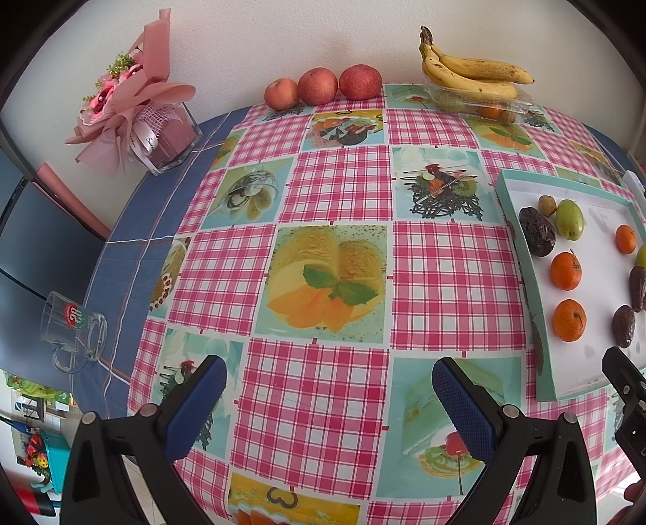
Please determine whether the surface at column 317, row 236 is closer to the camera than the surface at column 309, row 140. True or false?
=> True.
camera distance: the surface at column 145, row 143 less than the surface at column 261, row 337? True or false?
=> False.
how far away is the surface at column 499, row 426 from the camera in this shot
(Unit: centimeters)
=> Seen from the camera, the surface at column 499, row 426 lies at a depth of 5.4 centimetres.
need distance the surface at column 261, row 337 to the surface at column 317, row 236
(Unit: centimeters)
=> The actual distance between the surface at column 261, row 337 and the surface at column 317, row 236 is close to 11.1 centimetres.
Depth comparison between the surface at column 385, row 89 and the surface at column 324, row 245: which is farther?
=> Comparing the surface at column 324, row 245 and the surface at column 385, row 89, the more distant object is the surface at column 385, row 89.
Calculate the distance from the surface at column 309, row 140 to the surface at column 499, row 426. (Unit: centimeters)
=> The surface at column 309, row 140 and the surface at column 499, row 426 sit about 37.0 centimetres from each other.
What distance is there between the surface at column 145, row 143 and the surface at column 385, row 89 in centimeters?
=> The surface at column 385, row 89 lies at a distance from the surface at column 145, row 143 of about 45.1 centimetres.
